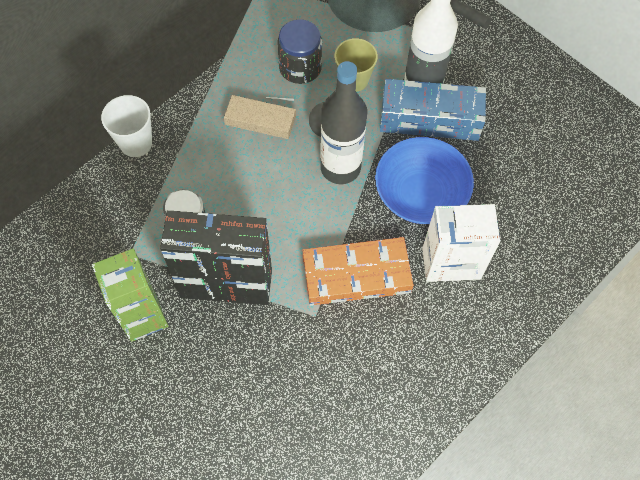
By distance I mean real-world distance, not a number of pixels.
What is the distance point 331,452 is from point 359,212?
431 mm

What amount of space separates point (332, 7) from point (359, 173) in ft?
1.24

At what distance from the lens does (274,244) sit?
1475 mm

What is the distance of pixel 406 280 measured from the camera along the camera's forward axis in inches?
55.45

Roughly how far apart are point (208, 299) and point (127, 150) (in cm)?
32.4

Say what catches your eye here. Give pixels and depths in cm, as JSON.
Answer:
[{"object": "bottle", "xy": [343, 129], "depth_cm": 135.4}, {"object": "jar", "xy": [300, 51], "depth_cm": 152.4}]

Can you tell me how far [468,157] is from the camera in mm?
1554

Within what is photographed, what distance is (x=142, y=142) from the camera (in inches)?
59.16

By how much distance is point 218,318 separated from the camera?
142.0cm

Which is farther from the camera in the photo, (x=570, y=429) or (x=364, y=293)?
(x=570, y=429)

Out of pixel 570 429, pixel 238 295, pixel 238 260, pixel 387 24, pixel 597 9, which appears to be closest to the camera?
pixel 238 260

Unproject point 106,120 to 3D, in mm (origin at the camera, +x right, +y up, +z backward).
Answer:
(-382, 214, -1487)

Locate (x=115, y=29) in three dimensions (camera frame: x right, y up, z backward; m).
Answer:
(-0.455, 0.468, -1.848)

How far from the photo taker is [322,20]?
5.505ft

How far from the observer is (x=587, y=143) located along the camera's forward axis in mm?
1569

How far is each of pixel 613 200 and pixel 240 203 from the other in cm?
68.1

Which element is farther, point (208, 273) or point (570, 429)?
point (570, 429)

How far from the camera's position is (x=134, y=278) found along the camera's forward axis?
1.24 metres
